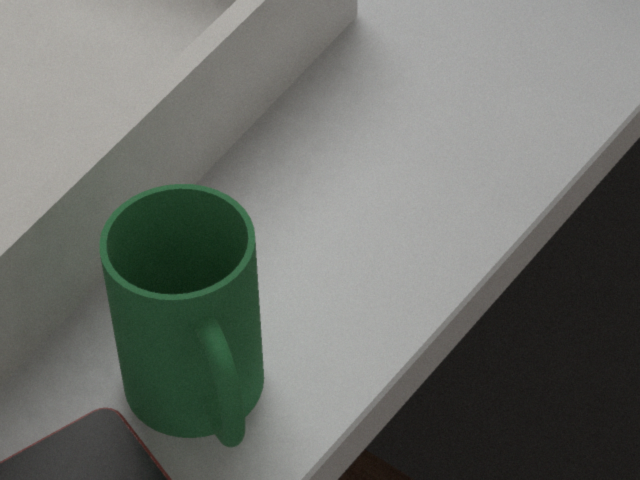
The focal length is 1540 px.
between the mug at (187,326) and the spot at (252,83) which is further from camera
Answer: The spot at (252,83)
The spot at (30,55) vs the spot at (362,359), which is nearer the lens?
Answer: The spot at (362,359)
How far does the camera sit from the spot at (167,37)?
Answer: 89.0 cm
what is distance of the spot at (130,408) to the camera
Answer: 71.9 cm
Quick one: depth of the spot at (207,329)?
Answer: 63.9 cm
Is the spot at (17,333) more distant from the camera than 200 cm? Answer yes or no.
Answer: No
